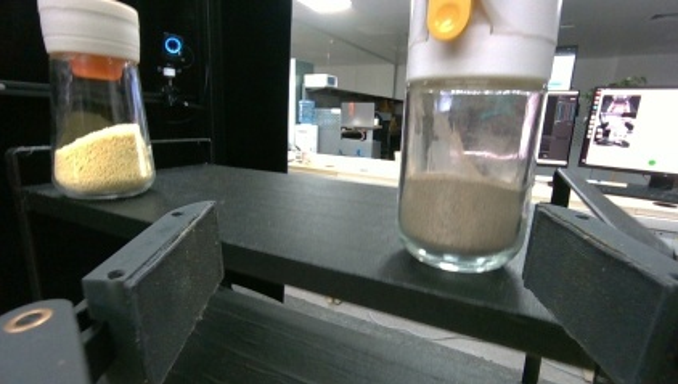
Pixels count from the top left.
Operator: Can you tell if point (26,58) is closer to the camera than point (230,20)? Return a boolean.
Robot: true
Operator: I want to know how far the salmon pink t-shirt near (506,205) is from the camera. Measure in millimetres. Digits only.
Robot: not in this picture
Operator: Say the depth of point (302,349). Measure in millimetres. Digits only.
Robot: 295
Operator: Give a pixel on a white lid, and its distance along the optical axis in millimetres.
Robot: (489,40), 110 mm
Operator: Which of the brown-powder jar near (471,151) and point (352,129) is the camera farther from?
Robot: point (352,129)
